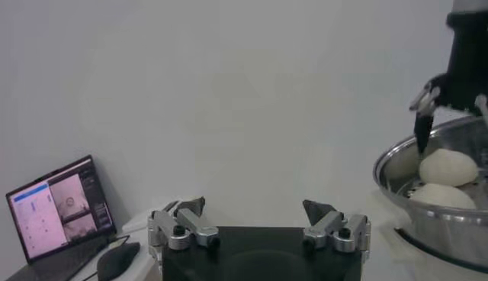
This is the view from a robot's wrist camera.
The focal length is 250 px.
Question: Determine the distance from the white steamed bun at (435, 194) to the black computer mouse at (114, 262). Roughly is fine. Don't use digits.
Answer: five hundred sixty millimetres

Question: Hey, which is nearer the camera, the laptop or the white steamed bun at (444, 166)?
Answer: the white steamed bun

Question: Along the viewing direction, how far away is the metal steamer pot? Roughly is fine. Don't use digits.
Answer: two hundred sixty millimetres

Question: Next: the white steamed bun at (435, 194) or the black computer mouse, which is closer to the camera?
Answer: the white steamed bun

